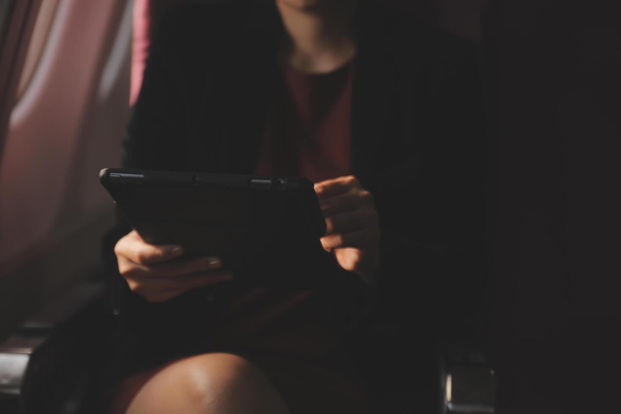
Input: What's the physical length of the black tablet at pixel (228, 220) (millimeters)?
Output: 278
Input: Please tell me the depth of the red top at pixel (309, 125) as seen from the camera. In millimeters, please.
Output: 1151
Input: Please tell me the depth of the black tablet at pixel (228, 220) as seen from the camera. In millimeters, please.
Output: 839
